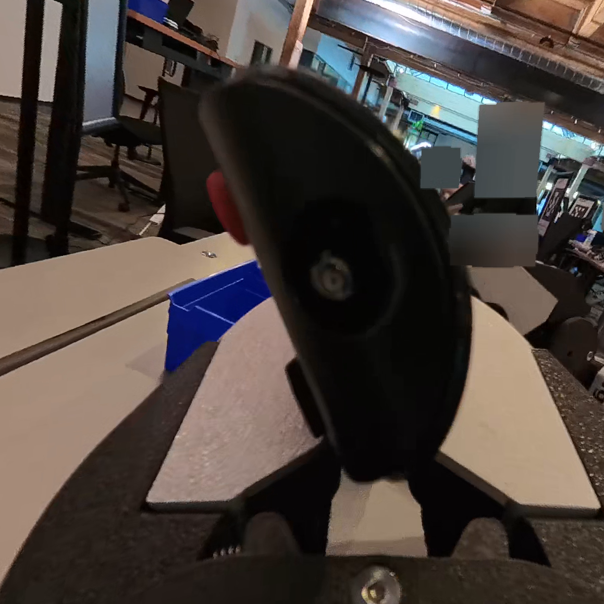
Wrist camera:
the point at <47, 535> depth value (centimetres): 7
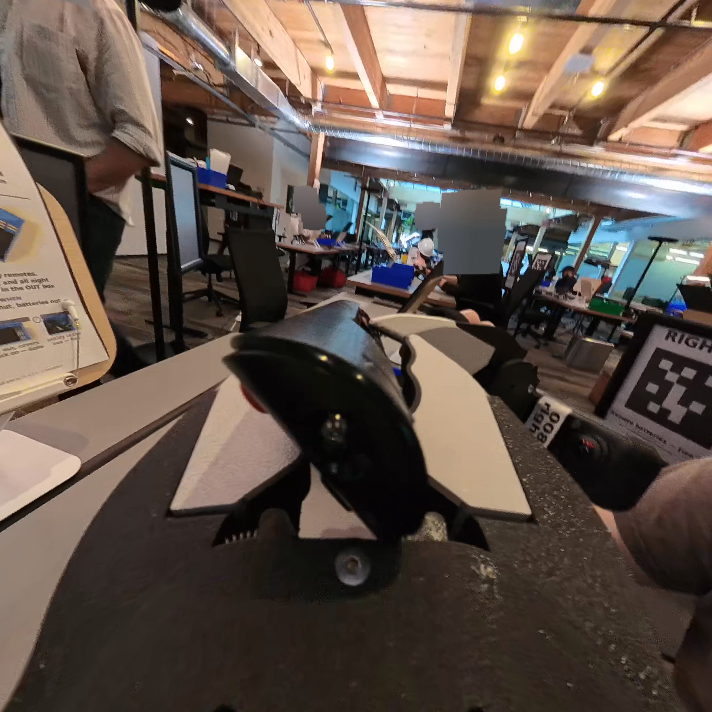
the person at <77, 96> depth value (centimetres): 97
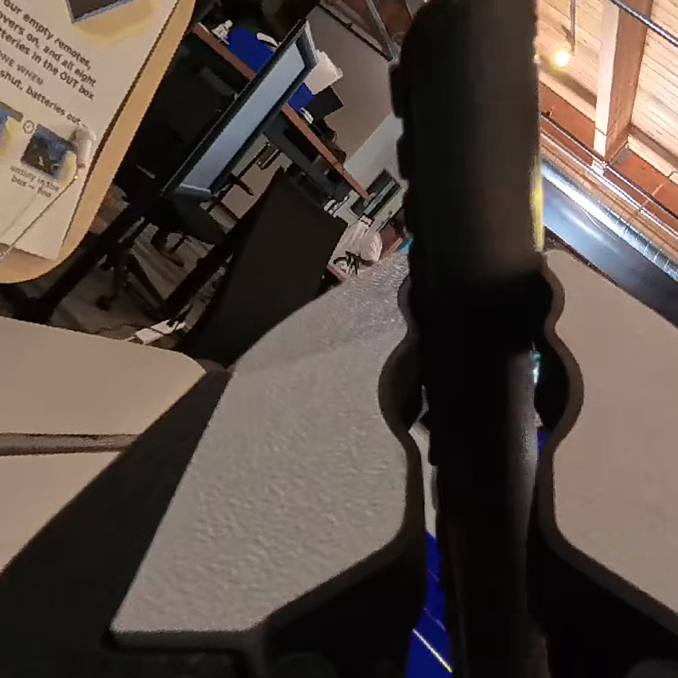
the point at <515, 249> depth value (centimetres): 11
